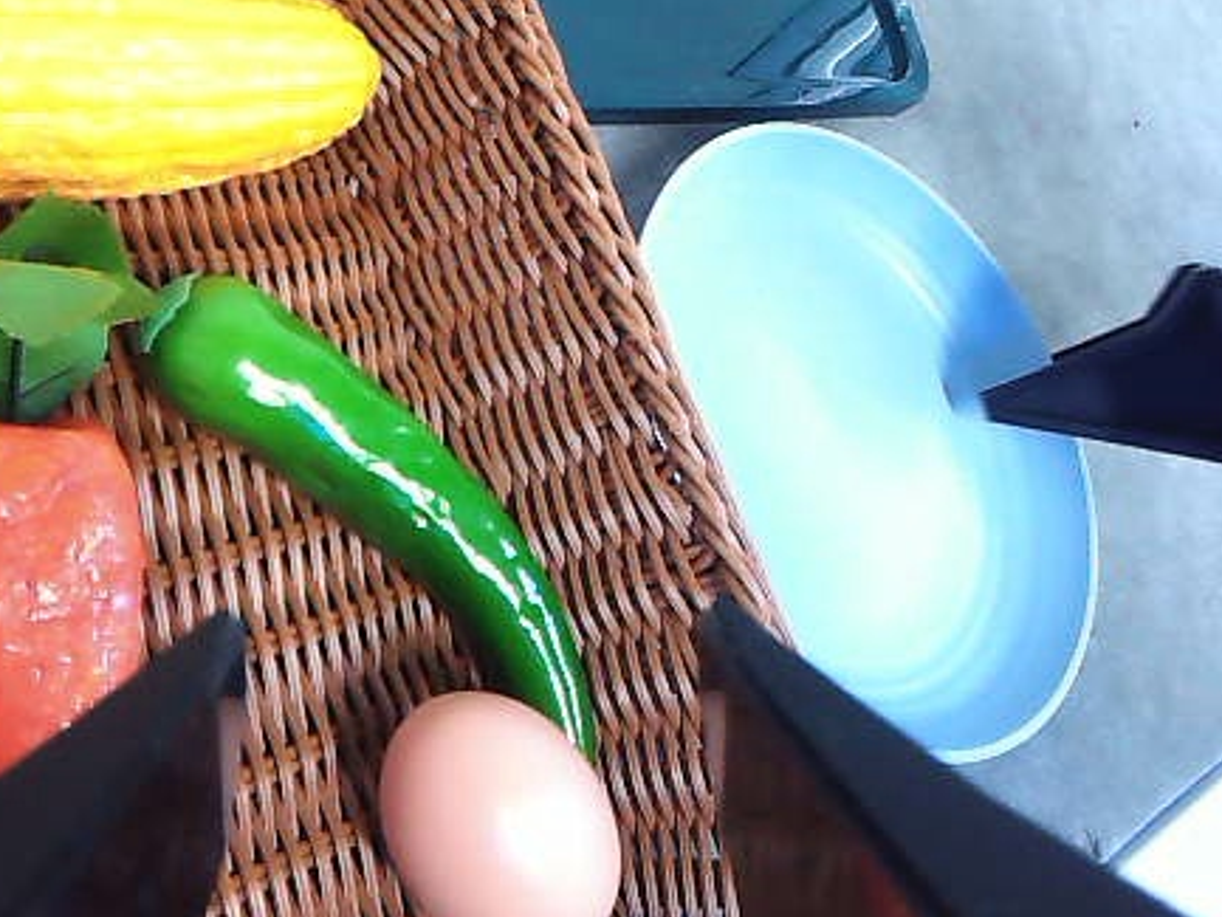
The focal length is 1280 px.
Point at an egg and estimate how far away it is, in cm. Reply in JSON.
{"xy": [495, 811], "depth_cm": 25.0}
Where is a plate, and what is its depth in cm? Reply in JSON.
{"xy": [845, 320], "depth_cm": 44.4}
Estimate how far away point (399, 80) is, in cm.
33.5
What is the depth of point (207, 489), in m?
0.284
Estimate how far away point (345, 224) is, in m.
0.333
